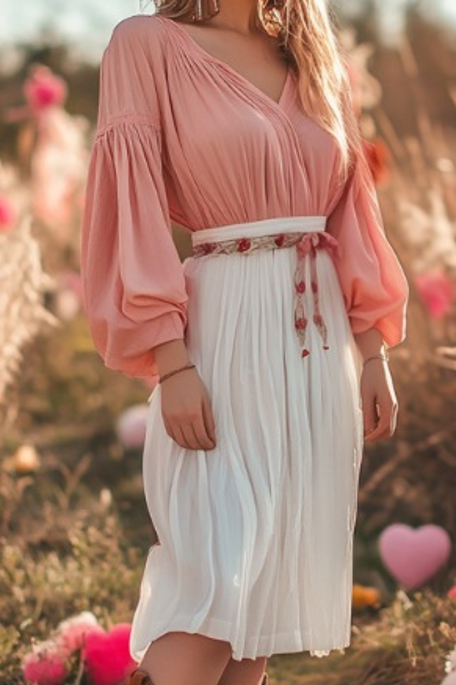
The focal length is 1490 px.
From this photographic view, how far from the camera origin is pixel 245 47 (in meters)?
2.92

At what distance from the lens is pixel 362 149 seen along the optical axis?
3.00 meters

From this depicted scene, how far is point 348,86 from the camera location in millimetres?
3061

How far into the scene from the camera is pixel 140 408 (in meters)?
6.53

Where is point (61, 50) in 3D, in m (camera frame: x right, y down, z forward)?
(-1.58, -2.77, 14.31)

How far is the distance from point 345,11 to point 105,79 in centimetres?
1292

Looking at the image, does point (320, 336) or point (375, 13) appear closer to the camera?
point (320, 336)

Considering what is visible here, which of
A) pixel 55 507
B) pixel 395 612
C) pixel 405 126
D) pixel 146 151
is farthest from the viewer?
pixel 405 126

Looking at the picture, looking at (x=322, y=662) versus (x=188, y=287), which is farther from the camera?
(x=322, y=662)

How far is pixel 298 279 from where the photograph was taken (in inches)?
111

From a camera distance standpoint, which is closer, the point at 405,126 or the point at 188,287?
the point at 188,287

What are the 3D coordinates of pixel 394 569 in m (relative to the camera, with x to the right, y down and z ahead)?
(0.53, 0.73, 4.76)

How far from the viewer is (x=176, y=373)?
2716mm

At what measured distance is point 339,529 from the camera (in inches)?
111

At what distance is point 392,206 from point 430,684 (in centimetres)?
333

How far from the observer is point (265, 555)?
2.70 meters

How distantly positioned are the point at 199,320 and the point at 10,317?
6.73 feet

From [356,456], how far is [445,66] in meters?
10.9

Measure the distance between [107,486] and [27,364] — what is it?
4.85 feet

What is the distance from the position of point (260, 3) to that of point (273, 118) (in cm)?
30

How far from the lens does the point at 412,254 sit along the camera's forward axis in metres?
6.14

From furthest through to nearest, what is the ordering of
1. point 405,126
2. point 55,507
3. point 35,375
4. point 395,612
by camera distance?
point 405,126, point 35,375, point 55,507, point 395,612

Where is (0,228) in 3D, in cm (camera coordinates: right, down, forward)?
(-106, -53, 702)
